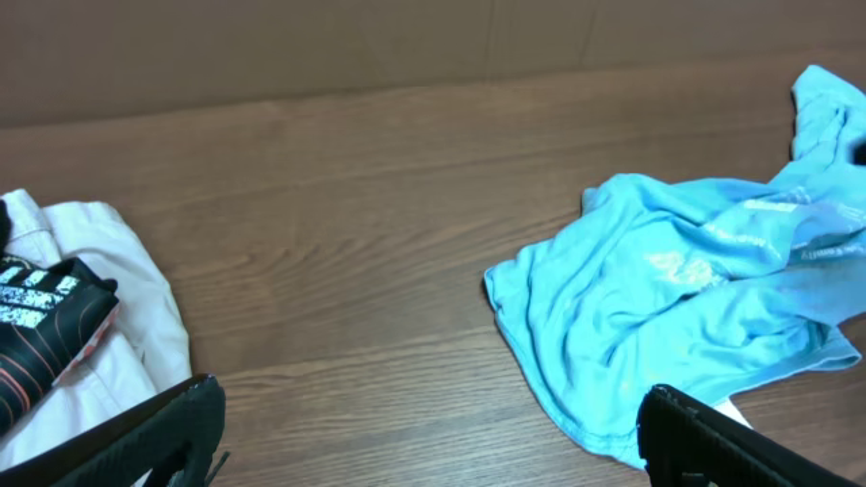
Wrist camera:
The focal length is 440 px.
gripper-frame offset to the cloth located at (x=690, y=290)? Right by 24.3 cm / down by 14.8 cm / forward by 28.3 cm
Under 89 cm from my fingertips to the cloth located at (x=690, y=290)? Yes
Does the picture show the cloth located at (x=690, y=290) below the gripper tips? No
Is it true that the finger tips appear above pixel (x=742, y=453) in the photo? Yes
